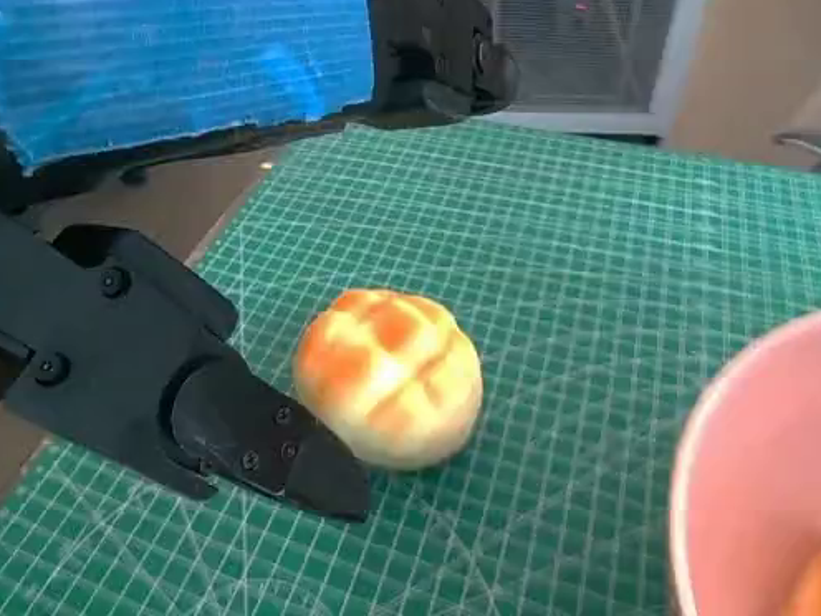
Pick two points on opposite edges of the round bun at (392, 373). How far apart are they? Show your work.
Real span: about 7.7 cm
Endpoints: (324, 309), (466, 443)
Apparent span = sqrt((466 - 324)^2 + (443 - 309)^2) = 195 px
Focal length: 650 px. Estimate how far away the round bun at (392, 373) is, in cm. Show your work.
Distance from the camera = focal length * real span / apparent span = 650 * 7.7 / 195 = 25.7 cm
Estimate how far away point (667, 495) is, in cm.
24.5
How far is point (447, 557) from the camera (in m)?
0.24
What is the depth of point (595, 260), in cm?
34.3
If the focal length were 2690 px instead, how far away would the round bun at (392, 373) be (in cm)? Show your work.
Distance from the camera = focal length * real span / apparent span = 2690 * 7.7 / 195 = 106.2 cm
